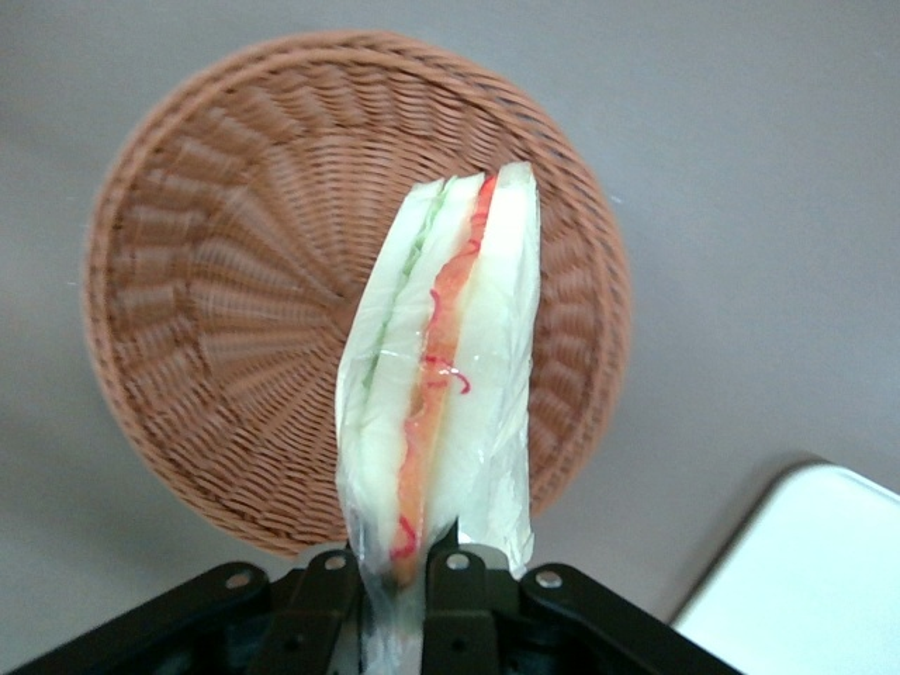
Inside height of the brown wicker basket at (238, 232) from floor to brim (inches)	1.9 inches
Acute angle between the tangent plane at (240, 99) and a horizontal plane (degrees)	57 deg
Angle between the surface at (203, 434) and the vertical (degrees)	37 deg
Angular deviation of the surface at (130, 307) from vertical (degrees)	35 deg
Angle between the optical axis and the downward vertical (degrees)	13 deg
